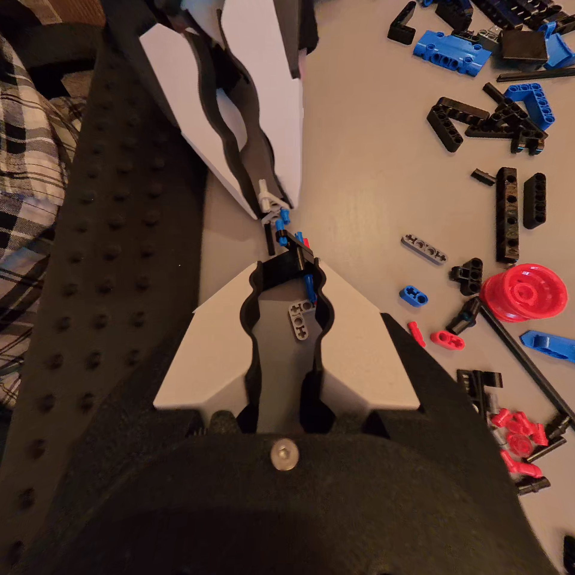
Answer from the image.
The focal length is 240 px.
Check if the spot at pixel (3,405) is closer to camera than the spot at pixel (233,205).
(1) No
(2) Yes
1
What's the distance from my viewpoint to the spot at pixel (45,287)?
(1) 6 cm
(2) 15 cm
(3) 4 cm
(4) 9 cm
2
Compute the depth of the spot at pixel (104,181) in camera coordinates.
(1) 36 cm
(2) 8 cm
(3) 17 cm
3
Need depth of the spot at pixel (53,326) from the camera.
(1) 20 cm
(2) 10 cm
(3) 14 cm
3
Find the distance between the spot at pixel (485,387) and the camera.
(1) 7 cm
(2) 14 cm
2
